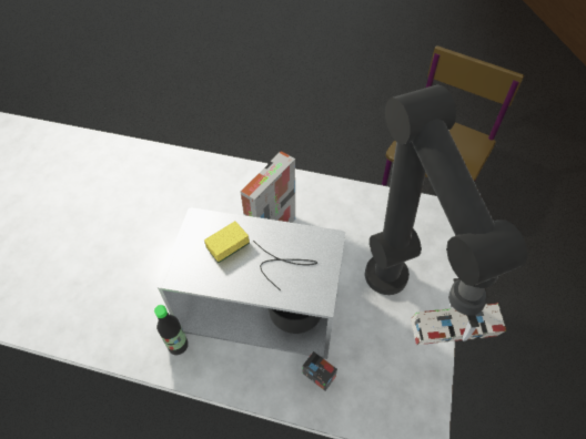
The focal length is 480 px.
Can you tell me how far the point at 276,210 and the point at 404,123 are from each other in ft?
1.965

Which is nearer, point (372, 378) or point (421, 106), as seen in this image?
point (421, 106)

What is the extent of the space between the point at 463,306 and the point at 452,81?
62.78 inches

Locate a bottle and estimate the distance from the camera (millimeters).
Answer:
(170, 330), 1274 millimeters

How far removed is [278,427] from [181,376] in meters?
0.881

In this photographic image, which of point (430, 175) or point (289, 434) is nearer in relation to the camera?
point (430, 175)

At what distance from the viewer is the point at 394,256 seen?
4.399 ft

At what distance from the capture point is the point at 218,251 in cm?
122.7

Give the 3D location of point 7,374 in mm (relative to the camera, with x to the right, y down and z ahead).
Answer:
(-1299, 703, 2218)

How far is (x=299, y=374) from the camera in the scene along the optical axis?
1.356 m

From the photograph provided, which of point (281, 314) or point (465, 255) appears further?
point (281, 314)

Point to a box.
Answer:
(455, 325)

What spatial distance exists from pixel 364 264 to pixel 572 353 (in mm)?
1353

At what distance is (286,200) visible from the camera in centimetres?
152.5

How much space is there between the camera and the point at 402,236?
4.257 ft

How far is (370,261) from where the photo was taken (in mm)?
1529

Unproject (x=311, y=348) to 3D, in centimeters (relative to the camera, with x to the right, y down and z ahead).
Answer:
(5.2, 36.9, 138.7)

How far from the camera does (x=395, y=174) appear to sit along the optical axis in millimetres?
1152

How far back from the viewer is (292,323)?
1352 millimetres
